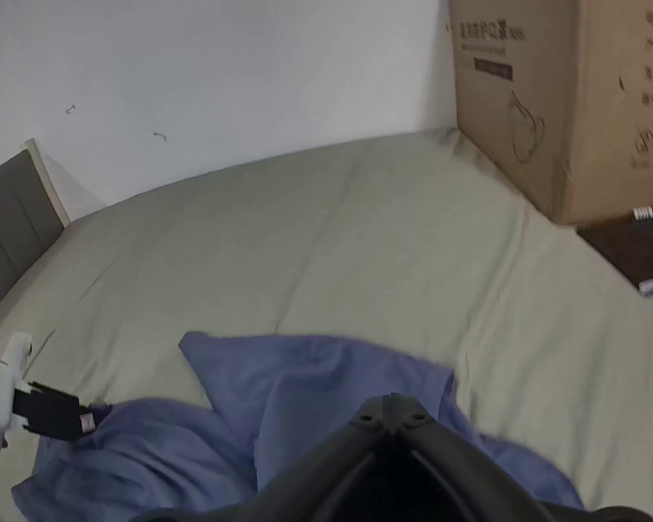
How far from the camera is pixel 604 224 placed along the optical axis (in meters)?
0.41

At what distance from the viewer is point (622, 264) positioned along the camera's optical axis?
0.33 metres

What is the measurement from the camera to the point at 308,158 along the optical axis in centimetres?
89.6

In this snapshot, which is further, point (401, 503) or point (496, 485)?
point (401, 503)

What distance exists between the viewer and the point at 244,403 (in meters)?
0.32

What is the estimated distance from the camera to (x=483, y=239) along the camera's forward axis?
0.45m

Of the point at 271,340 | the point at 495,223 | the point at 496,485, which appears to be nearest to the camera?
the point at 496,485

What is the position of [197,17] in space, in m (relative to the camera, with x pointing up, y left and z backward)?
(0.693, 0.408, -0.766)

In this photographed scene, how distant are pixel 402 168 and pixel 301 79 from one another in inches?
17.42

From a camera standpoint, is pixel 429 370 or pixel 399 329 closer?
pixel 429 370

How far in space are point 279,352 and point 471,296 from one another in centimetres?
23.6

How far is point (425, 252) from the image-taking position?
461 mm

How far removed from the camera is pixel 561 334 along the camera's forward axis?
0.29m

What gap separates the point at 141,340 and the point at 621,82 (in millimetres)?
787

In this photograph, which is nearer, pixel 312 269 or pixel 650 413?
pixel 650 413

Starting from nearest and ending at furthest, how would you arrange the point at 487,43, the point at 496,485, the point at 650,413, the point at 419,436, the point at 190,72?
the point at 496,485
the point at 419,436
the point at 650,413
the point at 487,43
the point at 190,72

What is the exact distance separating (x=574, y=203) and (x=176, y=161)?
1.12m

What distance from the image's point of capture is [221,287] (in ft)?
1.65

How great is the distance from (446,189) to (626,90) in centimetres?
37.1

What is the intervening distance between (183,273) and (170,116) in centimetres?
66.2

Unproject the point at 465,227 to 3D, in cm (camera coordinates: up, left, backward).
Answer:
(5.3, -21.5, -48.5)

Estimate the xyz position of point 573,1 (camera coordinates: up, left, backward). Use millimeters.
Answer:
(341, -295, -254)

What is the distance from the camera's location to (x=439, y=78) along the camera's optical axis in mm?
858
